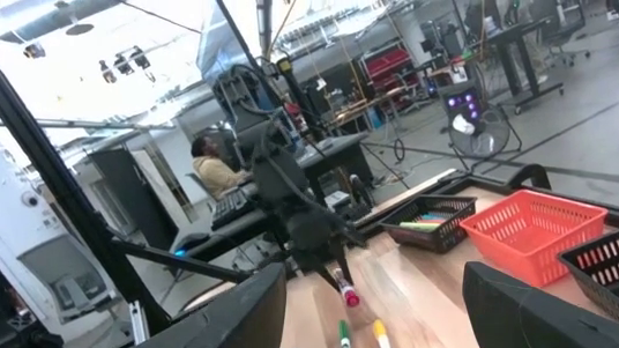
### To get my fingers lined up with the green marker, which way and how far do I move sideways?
The lateral offset of the green marker from the gripper fingertips is 0.004 m left.

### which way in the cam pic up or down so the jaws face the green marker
Seen from the hand camera, aiming at the green marker calls for a shift down.

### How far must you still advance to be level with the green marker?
Ignoring sideways offset, the green marker is ahead of the fingertips along the gripper's axis by 0.347 m.

